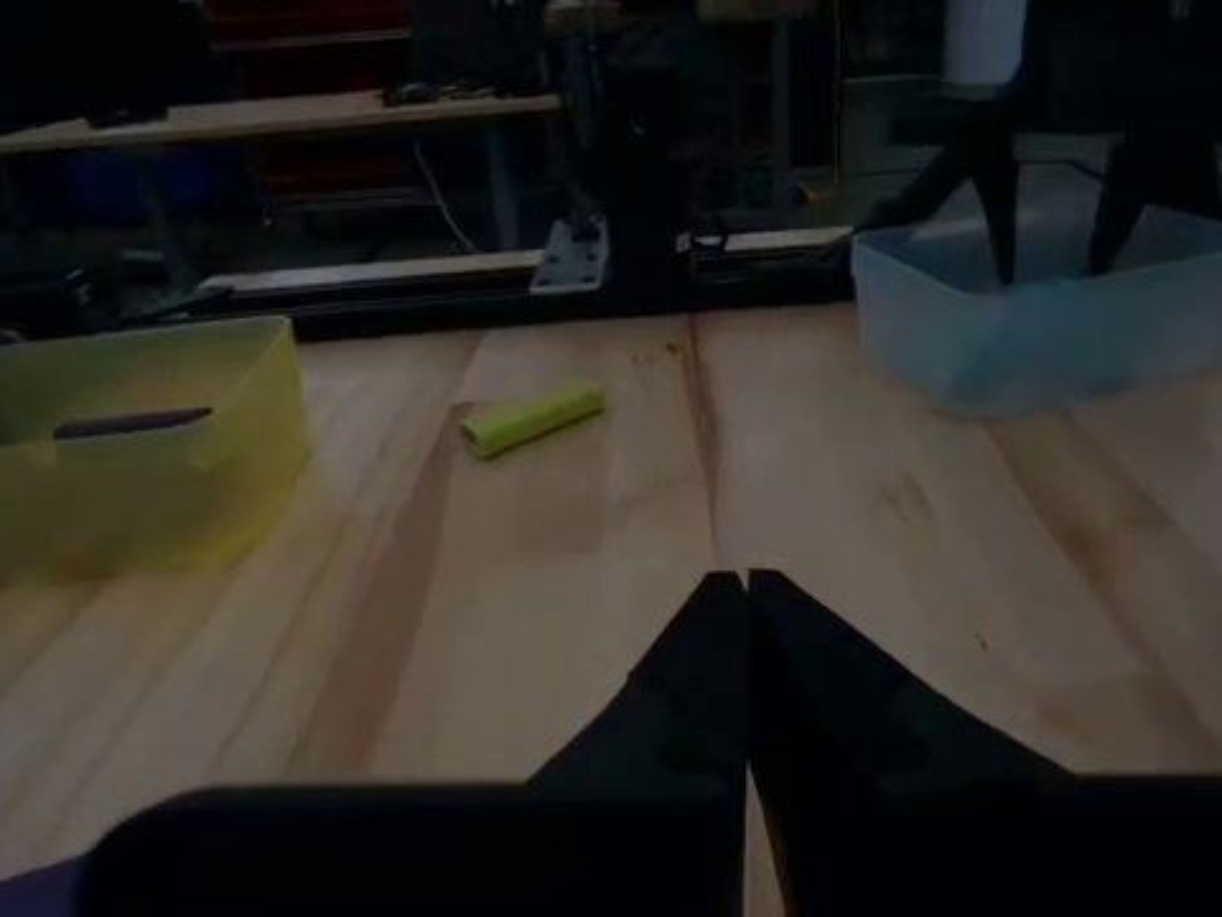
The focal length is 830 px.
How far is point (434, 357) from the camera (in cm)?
52.8
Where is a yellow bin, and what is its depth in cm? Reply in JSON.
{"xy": [87, 457], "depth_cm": 31.3}
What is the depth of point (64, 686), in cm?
29.0
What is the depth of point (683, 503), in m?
0.363
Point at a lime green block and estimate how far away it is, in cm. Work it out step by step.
Pixel: (505, 424)
Edges: (466, 442), (599, 385)
Span in the image = sqrt((599 - 466)^2 + (442 - 385)^2) = 145 px
Actual span: about 7.7 cm
Distance from the camera = focal length * actual span / span in the image = 830 * 7.7 / 145 = 44.1 cm
